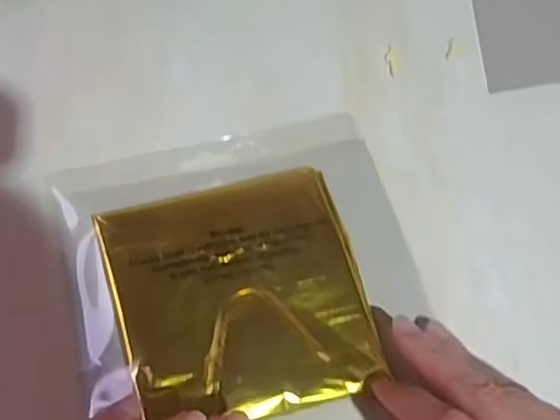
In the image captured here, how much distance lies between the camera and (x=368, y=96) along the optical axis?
0.402 metres

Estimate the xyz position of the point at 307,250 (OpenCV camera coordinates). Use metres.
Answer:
(0.013, 0.022, 0.339)

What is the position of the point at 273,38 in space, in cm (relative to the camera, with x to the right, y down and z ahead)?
(-0.6, -12.1, 41.0)

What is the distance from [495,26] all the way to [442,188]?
0.140 meters

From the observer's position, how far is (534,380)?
14.10 inches

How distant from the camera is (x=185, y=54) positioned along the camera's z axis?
1.281ft

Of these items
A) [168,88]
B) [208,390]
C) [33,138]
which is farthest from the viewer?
[168,88]

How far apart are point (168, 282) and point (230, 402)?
0.068 metres

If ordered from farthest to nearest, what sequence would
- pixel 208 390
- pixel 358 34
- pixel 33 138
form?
pixel 358 34 > pixel 33 138 > pixel 208 390

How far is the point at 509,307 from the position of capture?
371 mm

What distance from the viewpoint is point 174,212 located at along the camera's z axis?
0.335m

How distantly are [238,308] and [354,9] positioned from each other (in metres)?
0.237

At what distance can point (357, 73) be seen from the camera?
40.8cm

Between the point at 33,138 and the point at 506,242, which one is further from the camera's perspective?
the point at 506,242

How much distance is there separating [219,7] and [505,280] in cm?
25.4

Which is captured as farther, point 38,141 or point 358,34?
point 358,34

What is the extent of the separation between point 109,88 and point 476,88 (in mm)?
247

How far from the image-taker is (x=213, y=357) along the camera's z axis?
0.305 m

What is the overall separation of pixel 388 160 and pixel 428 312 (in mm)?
95

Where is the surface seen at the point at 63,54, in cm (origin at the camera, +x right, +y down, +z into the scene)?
(-14.3, -10.3, 36.5)

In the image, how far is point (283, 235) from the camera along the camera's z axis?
1.114 feet

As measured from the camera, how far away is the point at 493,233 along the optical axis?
0.384 m

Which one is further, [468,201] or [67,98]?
[468,201]
